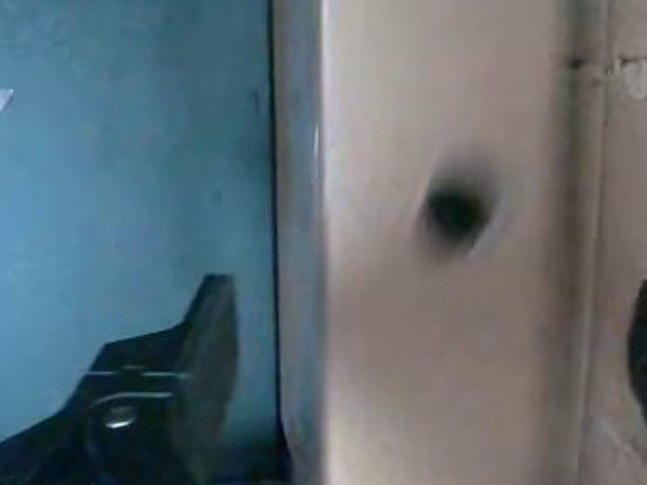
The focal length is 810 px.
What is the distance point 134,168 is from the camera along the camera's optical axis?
27.3cm

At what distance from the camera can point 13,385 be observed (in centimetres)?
28.6

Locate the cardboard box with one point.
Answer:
[434,101]

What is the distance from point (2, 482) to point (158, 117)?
183 millimetres

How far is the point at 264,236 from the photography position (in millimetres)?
284

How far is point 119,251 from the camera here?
0.918 feet

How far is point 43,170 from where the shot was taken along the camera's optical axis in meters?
0.27

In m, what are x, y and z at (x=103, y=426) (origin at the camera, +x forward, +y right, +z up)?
(0.110, -0.029, -0.025)

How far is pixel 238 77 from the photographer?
0.27 metres

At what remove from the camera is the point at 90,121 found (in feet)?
0.88

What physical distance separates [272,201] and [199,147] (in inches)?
1.18

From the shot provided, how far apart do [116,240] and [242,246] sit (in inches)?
1.65

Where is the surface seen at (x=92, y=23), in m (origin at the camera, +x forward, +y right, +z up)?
(0.258, -0.070, 0.067)

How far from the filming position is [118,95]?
0.27 meters
